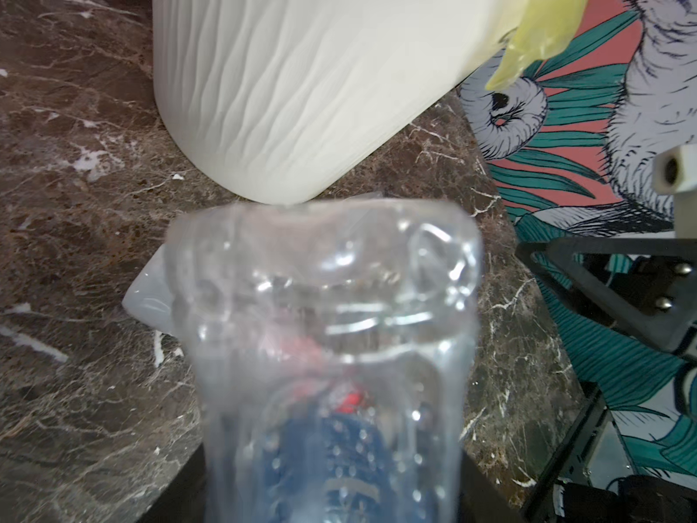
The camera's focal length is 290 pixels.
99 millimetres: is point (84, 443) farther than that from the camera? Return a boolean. True
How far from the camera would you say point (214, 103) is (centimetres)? 20.1 centimetres.
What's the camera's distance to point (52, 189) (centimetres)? 20.0 centimetres.
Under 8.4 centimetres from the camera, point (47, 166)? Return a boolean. False
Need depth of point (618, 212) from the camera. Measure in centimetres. 59.1 centimetres.
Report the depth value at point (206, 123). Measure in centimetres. 21.9 centimetres.
